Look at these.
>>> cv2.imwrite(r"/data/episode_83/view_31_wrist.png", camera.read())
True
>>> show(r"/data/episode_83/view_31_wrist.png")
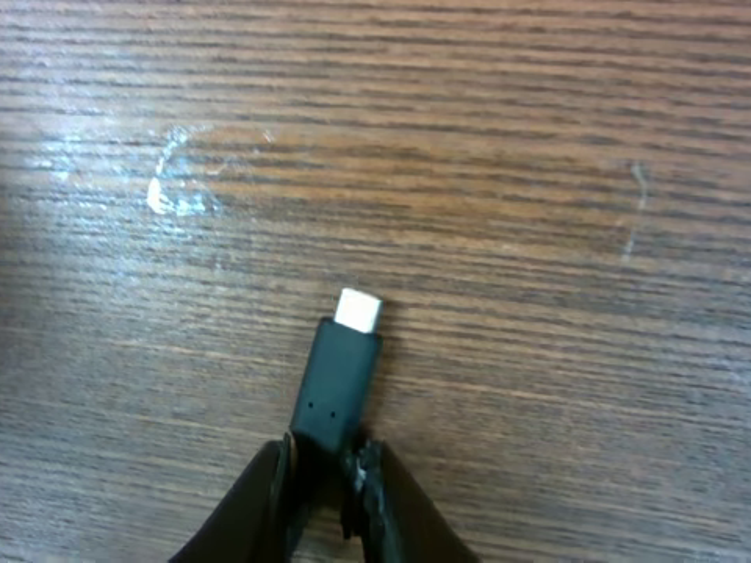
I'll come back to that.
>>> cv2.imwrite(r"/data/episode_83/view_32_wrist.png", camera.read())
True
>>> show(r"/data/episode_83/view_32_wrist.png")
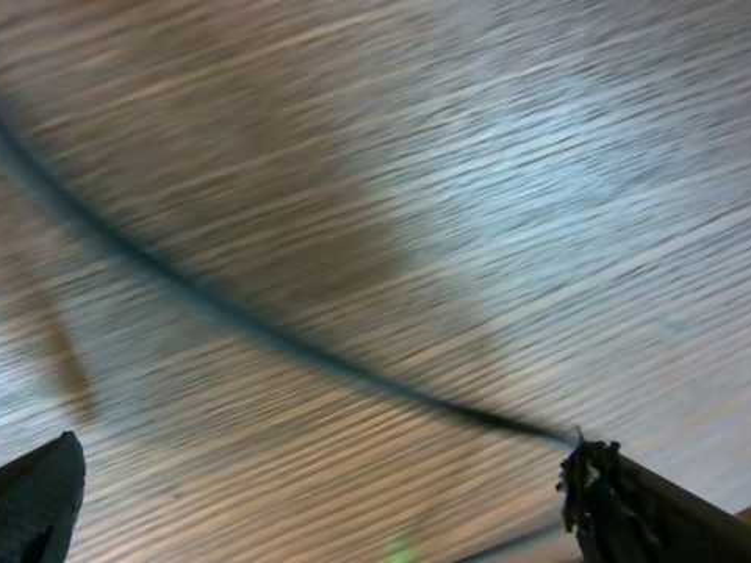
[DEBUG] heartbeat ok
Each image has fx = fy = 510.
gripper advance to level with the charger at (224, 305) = 0.6 inches
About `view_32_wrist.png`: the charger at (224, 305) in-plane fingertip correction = 0.8 inches to the left, 1.0 inches up
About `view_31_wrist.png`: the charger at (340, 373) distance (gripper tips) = 0.7 inches
